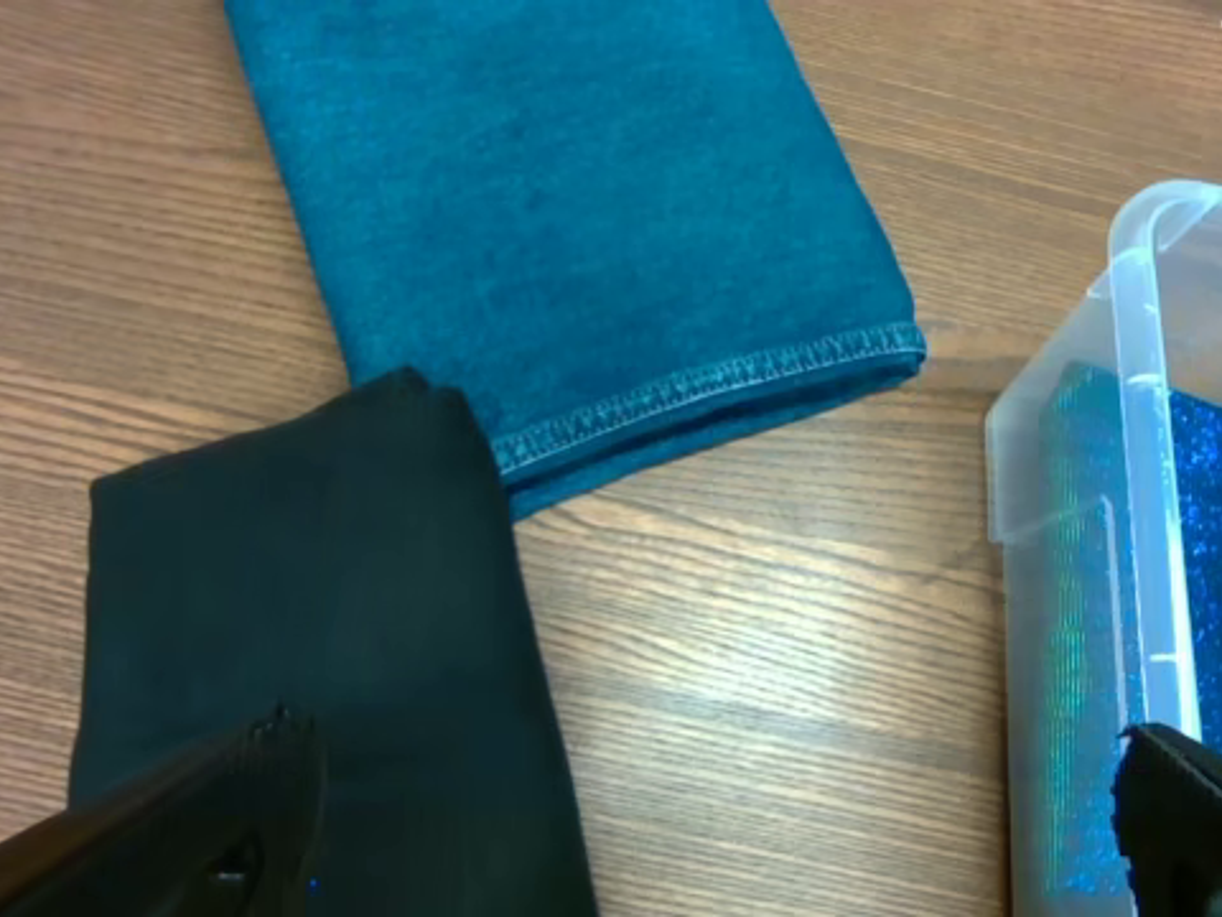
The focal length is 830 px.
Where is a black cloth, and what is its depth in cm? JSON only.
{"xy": [309, 571], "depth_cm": 26.1}
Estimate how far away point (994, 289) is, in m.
0.403
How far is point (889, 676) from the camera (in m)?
0.335
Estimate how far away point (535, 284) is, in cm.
31.6
